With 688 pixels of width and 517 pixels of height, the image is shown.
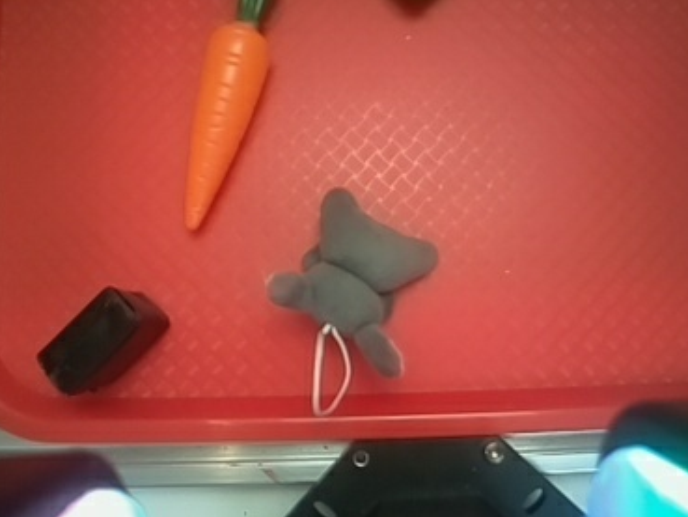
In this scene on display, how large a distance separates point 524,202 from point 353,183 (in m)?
0.084

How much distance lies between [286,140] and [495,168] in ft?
0.338

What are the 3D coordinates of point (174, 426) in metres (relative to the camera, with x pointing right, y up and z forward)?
(-0.076, -0.075, 0.275)

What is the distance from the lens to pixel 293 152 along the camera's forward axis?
0.997 ft

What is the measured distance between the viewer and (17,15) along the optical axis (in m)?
0.320

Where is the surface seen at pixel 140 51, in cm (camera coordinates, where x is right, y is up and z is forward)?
(-10.3, 10.4, 31.4)

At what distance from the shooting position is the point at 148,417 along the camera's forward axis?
0.910 feet

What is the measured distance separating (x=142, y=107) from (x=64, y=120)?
0.040m

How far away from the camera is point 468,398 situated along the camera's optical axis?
0.284 meters

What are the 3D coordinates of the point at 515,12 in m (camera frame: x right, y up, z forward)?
(0.086, 0.125, 0.308)

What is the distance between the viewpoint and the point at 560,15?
306mm

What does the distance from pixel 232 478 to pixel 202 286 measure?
0.091 metres

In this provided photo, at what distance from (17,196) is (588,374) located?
0.962 ft

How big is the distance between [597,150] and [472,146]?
6.2 centimetres

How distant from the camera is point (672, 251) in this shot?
0.956 ft

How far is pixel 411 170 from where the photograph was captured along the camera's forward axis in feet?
0.986

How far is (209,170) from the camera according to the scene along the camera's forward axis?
29.3 centimetres

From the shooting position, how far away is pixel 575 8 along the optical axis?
306 mm
